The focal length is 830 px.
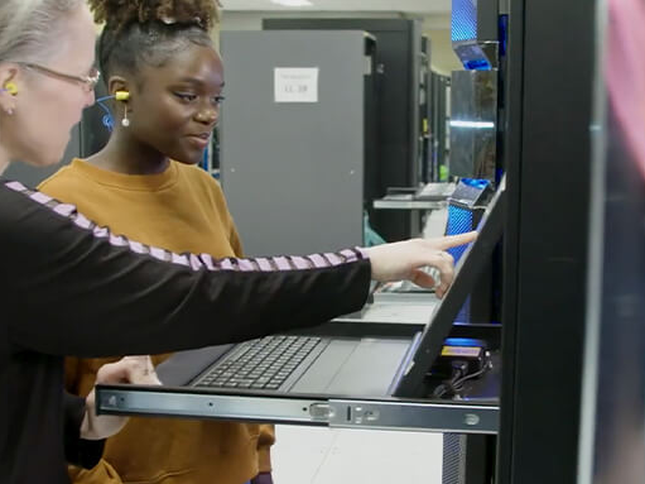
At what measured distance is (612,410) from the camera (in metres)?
0.49

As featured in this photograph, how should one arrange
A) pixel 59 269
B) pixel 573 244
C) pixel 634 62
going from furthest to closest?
1. pixel 59 269
2. pixel 573 244
3. pixel 634 62

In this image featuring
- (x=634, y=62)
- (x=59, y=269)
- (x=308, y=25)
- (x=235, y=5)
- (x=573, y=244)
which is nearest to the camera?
(x=634, y=62)

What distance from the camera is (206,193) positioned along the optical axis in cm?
145

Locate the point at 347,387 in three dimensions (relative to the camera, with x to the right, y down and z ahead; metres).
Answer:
(0.03, 0.16, 0.91)

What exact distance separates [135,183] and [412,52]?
12.8 ft

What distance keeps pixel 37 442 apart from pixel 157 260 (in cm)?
25

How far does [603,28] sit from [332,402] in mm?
501

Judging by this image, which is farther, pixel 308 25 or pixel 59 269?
pixel 308 25

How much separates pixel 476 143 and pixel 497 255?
0.61 feet

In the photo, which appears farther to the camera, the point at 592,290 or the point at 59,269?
the point at 59,269

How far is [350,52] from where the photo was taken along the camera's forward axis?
14.0ft

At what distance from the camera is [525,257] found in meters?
0.62

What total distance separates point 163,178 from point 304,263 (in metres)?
0.49

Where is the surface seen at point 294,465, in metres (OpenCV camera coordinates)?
(-0.10, 0.82, 3.08)

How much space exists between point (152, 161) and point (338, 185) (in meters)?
3.08

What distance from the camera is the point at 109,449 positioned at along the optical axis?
4.07 feet

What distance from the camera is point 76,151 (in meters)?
4.66

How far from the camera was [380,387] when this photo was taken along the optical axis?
91 cm

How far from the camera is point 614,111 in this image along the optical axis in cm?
45

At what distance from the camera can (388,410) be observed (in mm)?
816

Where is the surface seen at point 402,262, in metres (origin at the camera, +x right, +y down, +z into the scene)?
(0.09, 0.02, 0.94)

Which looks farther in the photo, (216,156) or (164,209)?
(216,156)
